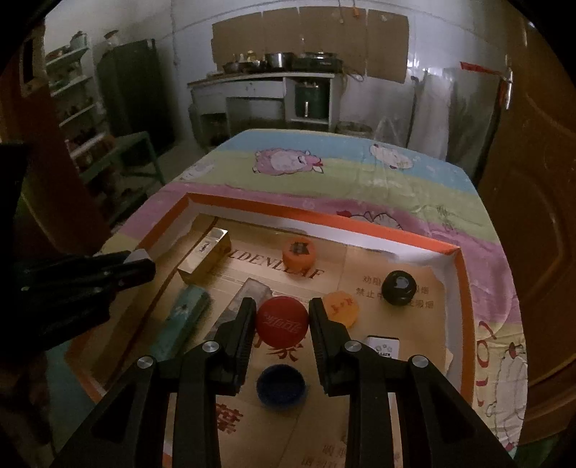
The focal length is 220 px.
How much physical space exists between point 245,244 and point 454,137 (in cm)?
151.5

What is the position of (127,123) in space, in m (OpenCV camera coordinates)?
(-1.644, -1.293, 1.631)

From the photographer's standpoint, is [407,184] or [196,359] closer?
[196,359]

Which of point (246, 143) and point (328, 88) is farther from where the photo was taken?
point (328, 88)

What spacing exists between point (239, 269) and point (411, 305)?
15.5 cm

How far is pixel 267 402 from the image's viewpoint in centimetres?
11.3

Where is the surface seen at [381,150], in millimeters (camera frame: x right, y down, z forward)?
(194, -192, 384)

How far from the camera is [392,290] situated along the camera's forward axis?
0.532 ft

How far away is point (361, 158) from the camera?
353 millimetres

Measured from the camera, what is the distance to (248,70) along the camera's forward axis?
48.08 inches

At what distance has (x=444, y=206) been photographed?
26.1 cm

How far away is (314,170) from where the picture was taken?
12.76 inches

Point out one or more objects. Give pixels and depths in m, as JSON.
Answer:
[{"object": "orange cap", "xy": [341, 308], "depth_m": 0.152}, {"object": "blue cap", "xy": [282, 385], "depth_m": 0.119}, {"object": "shallow orange-rimmed cardboard tray", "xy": [454, 252], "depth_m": 0.165}, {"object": "red bottle cap", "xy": [283, 321], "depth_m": 0.106}]

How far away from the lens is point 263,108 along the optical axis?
1634 mm

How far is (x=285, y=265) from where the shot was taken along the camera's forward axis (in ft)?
0.654

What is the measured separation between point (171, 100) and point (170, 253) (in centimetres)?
280.1

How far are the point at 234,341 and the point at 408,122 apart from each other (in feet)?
6.585

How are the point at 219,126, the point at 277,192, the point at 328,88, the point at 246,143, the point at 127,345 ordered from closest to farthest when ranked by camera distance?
the point at 127,345, the point at 277,192, the point at 246,143, the point at 328,88, the point at 219,126
